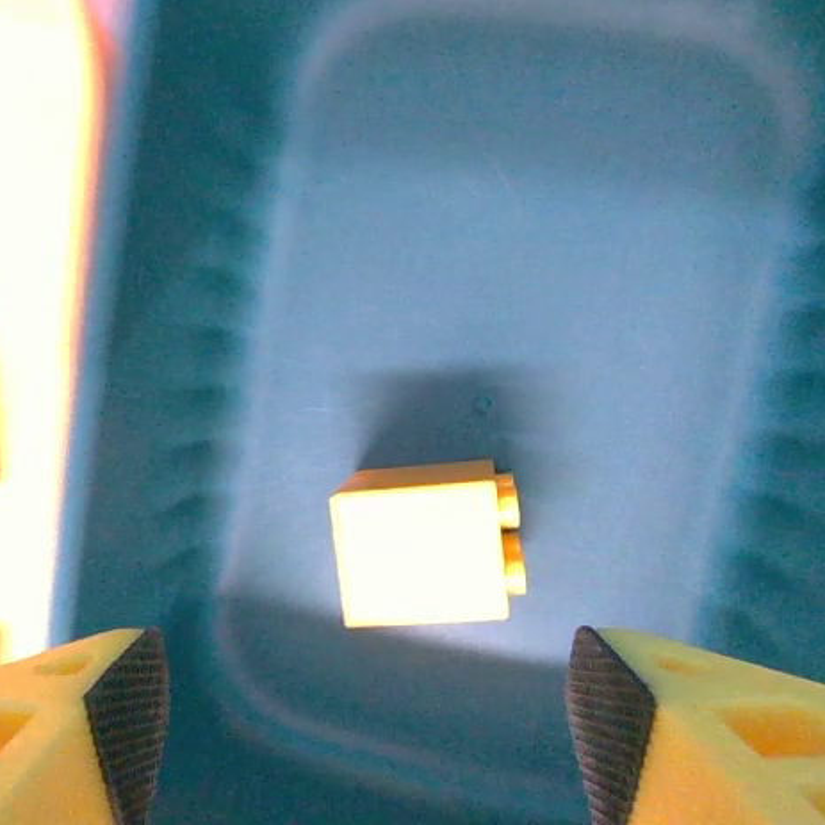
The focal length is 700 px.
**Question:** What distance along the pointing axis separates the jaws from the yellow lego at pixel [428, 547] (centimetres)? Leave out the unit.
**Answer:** 6.3

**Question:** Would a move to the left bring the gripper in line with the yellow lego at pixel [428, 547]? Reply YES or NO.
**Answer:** NO.

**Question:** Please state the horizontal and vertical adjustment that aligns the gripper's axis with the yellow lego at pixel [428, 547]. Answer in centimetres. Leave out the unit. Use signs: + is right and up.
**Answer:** (1.5, -3.0)

